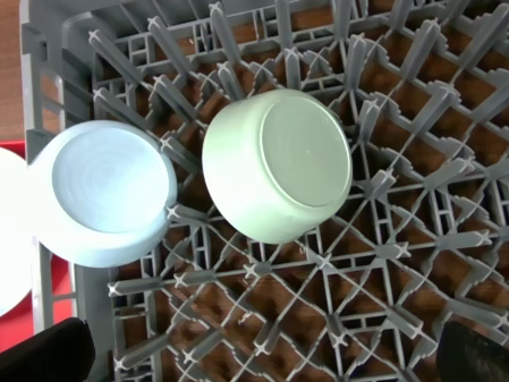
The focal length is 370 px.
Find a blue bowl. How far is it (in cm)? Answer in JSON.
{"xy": [108, 193], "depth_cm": 26.5}
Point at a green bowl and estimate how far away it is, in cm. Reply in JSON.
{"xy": [277, 164], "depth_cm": 24.0}
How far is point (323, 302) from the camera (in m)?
0.325
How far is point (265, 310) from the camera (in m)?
0.333
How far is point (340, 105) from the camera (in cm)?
34.8
